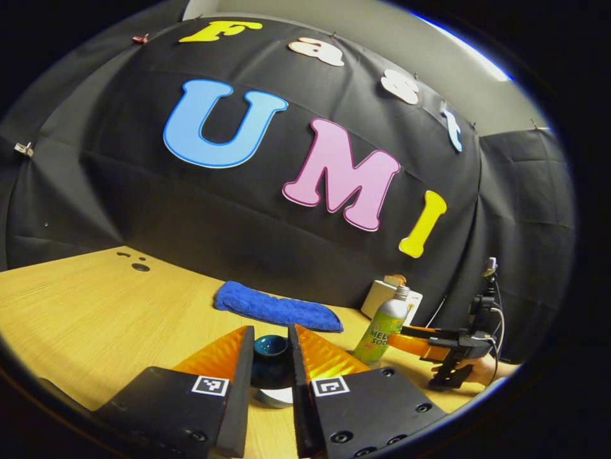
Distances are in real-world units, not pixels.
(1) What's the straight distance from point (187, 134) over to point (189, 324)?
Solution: 537mm.
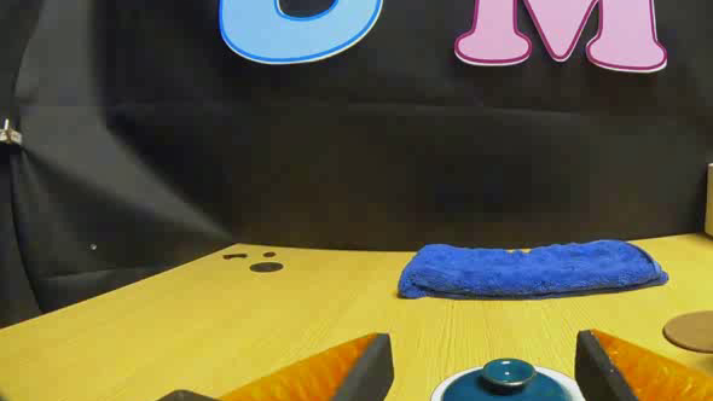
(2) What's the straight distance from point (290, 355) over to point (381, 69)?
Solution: 447mm.
